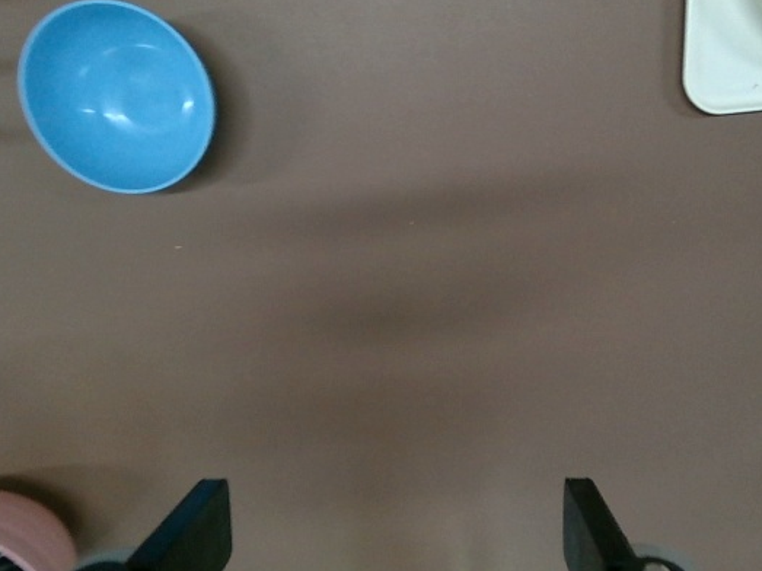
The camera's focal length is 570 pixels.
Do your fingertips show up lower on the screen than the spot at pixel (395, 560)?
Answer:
No
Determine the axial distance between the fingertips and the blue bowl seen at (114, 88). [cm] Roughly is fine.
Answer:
About 29 cm
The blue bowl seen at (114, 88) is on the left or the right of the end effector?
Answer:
Left
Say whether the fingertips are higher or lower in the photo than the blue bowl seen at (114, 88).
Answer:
Lower
